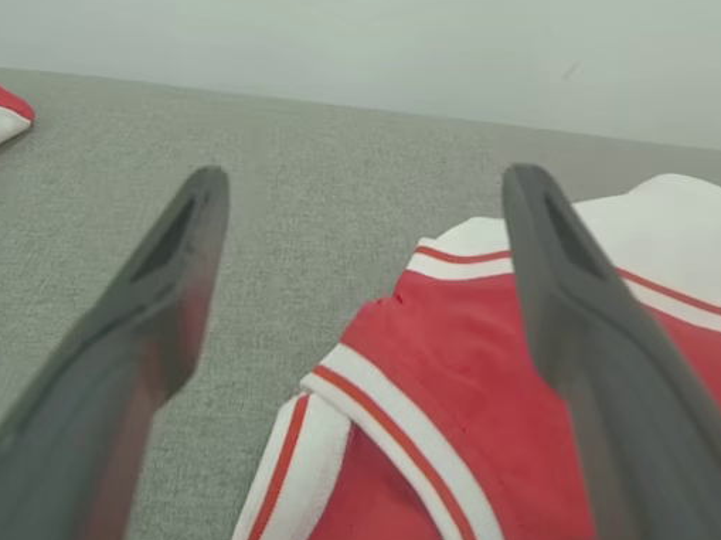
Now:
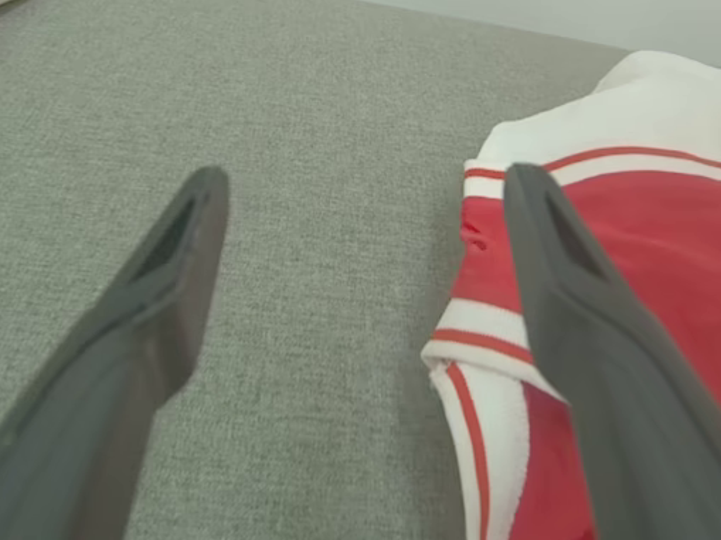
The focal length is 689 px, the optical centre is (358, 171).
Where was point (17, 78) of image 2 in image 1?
[16, 220]
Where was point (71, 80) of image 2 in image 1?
[68, 218]
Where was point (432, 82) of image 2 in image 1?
[418, 195]
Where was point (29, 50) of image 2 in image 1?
[27, 189]
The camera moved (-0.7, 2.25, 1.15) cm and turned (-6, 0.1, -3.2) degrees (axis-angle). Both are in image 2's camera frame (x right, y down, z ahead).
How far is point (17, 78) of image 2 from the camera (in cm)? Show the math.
Match in image 1: (16, 220)
Lens distortion: small
Without the rotation = (16, 220) rotated by (6, -0.1, 3.2) degrees = (14, 129)
Disparity in y = 129 − 78 = 51 px
Pixels from centre = 129 − 171 = -42 px
Depth = (focal length × move down − pixels from centre × move ahead) / disparity = (689 × 2.25 − (-42) × 1.15) / 51 = (1550.25 − (-48.3)) / 51 = 1598.55 / 51 = 31.3 cm
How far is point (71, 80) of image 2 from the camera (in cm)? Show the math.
Match in image 1: (68, 218)
Lens distortion: small
Without the rotation = (68, 218) rotated by (6, -0.1, 3.2) degrees = (67, 130)
Disparity in y = 130 − 80 = 50 px
Pixels from centre = 130 − 171 = -41 px
Depth = (focal length × move down − pixels from centre × move ahead) / disparity = (689 × 2.25 − (-41) × 1.15) / 50 = (1550.25 − (-47.15)) / 50 = 1597.4 / 50 = 31.9 cm
